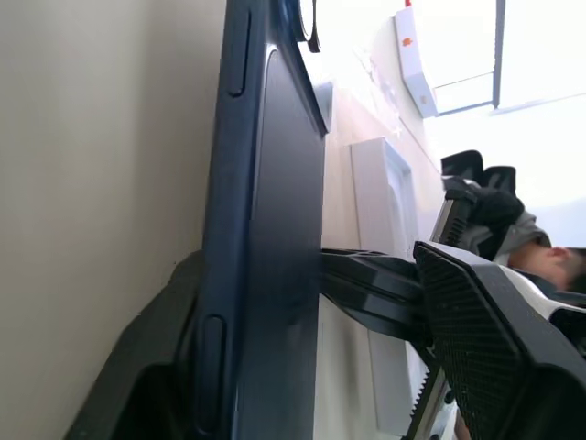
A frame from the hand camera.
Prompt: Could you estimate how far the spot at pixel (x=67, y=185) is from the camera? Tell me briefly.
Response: 7.0 cm, roughly.

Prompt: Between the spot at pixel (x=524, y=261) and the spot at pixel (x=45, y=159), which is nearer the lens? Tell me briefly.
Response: The spot at pixel (x=45, y=159) is closest.

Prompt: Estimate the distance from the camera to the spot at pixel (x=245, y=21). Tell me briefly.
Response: The depth is 7.6 cm.

